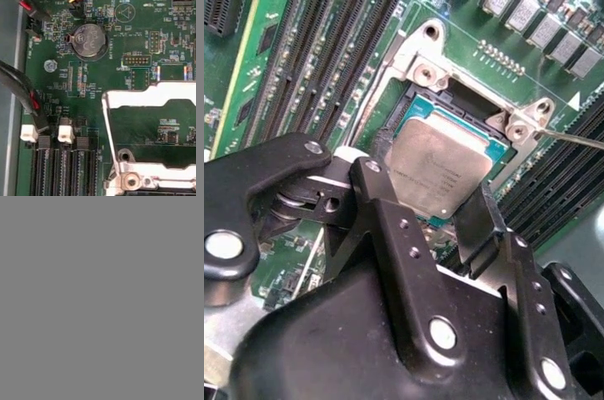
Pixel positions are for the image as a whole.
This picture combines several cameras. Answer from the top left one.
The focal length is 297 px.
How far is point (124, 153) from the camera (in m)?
0.165
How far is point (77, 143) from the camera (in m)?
0.160
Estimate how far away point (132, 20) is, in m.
0.178
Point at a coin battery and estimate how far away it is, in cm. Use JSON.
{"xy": [88, 39], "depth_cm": 17.3}
